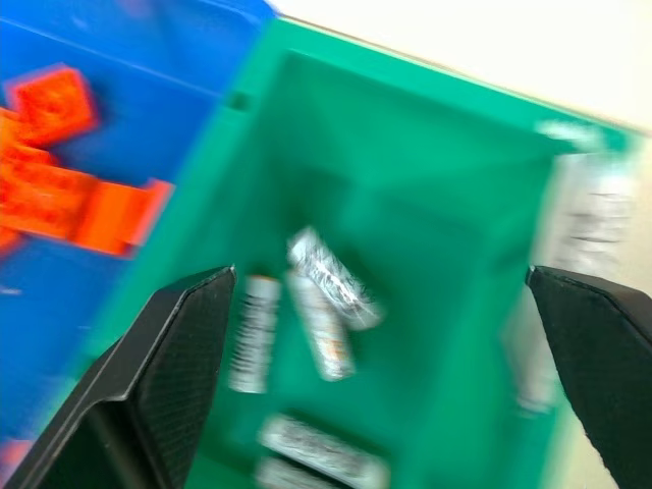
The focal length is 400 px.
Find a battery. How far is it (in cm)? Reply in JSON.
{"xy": [252, 356], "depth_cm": 16.0}
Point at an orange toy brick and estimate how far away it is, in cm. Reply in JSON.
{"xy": [53, 104], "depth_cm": 19.3}
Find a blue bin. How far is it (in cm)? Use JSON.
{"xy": [141, 63], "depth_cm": 20.1}
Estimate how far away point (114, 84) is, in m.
0.201
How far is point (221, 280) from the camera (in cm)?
9.0
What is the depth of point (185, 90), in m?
0.200
